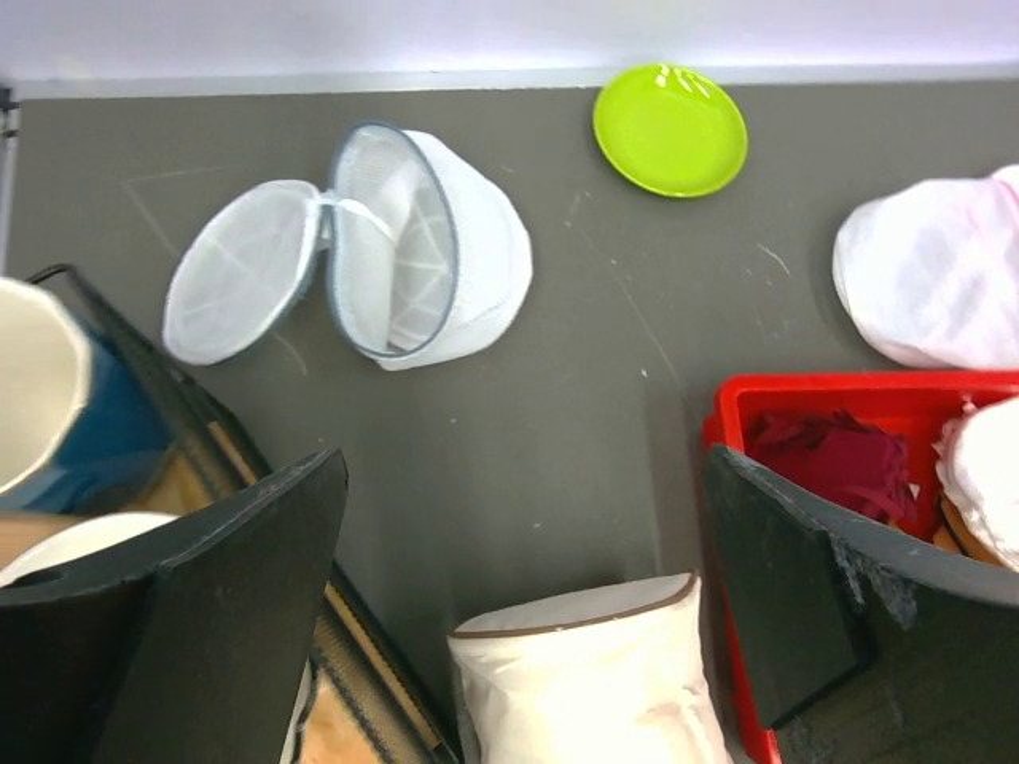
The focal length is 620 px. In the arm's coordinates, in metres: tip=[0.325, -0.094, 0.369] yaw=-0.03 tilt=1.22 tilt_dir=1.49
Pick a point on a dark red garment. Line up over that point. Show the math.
Dark red garment: at (844, 460)
Going straight down, the gripper lands at: (465, 559)
Offset right in the picture: about 0.271 m
Offset up in the picture: about 0.066 m
Picture right, in the arm's axes = (cos(yaw), sin(yaw)) = (cos(-0.03), sin(-0.03)) = (1.000, -0.030)
Picture up, in the arm's axes = (-sin(yaw), cos(yaw)) = (0.030, 1.000)
Move = offset right * picture right + offset up * picture up = 0.271 * (1.000, -0.030) + 0.066 * (0.030, 1.000) = (0.273, 0.058) m
Target = tip + move = (0.325, -0.094) + (0.273, 0.058) = (0.598, -0.036) m
Distance to move = sqrt(0.273^2 + 0.058^2) = 0.279 m
Lined up to begin with (within 0.02 m)? 0.279 >= 0.02, so no
